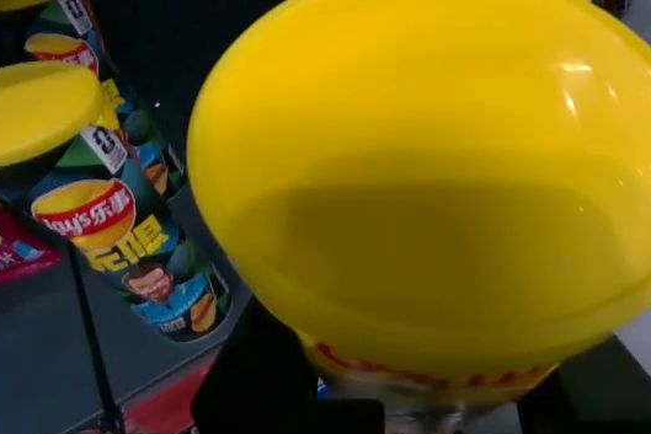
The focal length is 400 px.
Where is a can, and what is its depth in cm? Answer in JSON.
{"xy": [60, 164], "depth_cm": 17.2}
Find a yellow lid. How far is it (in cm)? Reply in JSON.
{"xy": [41, 94], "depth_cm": 17.3}
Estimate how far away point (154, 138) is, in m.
0.368
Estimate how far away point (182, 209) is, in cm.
39.9
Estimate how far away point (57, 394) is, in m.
0.302
